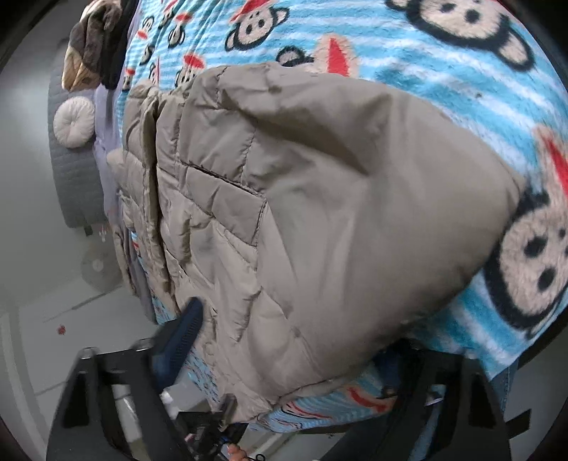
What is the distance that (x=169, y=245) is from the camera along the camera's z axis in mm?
288

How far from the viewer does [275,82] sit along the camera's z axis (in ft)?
0.26

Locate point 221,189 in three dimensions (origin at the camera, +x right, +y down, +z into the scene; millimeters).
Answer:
(-40, -36, 144)

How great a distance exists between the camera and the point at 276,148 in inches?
3.94

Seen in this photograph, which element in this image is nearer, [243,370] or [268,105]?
[268,105]

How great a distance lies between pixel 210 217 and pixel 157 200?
151 mm

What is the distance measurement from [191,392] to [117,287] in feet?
4.32

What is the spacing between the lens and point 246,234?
13.8cm

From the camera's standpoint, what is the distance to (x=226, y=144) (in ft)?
0.42

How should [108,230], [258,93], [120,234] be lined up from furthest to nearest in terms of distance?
1. [108,230]
2. [120,234]
3. [258,93]

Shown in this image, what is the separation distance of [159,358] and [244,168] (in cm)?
10.7

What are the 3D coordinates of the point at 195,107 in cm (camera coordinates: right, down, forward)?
(-6.9, -10.8, 14.3)

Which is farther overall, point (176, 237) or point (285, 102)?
point (176, 237)

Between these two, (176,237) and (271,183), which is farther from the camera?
(176,237)

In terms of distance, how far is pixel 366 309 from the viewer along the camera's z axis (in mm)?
67

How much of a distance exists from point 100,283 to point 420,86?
2577 millimetres

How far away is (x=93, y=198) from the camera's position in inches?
50.72

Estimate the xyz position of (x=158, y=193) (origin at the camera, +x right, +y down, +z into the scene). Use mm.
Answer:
(-162, -65, 256)

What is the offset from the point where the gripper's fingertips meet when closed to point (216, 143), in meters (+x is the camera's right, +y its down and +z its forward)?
(-0.046, -0.105, 0.007)

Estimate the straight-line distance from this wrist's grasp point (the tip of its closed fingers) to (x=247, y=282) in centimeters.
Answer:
3.0

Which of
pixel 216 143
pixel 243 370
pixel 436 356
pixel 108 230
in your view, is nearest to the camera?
pixel 436 356

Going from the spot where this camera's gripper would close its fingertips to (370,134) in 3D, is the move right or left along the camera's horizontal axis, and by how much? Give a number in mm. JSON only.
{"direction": "right", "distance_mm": 28}

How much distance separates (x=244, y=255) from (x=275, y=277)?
0.132ft

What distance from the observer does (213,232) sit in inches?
6.86

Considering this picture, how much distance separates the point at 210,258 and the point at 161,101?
188 mm

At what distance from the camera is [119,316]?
64.04 inches

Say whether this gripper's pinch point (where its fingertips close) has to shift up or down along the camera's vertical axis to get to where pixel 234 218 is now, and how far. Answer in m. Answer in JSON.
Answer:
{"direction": "up", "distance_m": 0.052}
